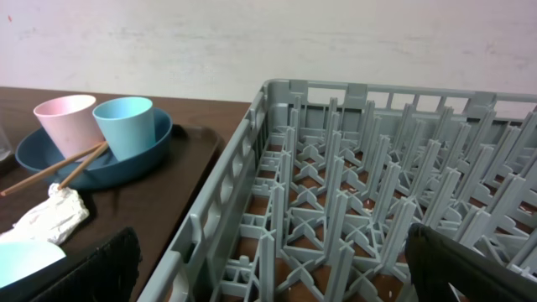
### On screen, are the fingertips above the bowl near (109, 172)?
No.

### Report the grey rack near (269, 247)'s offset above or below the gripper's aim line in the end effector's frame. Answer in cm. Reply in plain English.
The up/down move of the end effector in its own frame that lines it up with the grey rack near (269, 247) is 6.9 centimetres down.

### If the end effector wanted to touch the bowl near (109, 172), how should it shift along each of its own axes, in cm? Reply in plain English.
Using the gripper's own axes, the move from the fingertips to the bowl near (109, 172) is 19.7 centimetres to the left, 9.4 centimetres down and 22.2 centimetres forward.

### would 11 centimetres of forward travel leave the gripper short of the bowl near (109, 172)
Yes.

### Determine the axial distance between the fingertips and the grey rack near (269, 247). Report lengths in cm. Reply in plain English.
Ignoring sideways offset, the grey rack near (269, 247) is ahead of the fingertips along the gripper's pointing direction by 7.1 centimetres.

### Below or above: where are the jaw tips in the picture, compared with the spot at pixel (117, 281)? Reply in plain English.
The jaw tips appear above the spot at pixel (117, 281) in the picture.

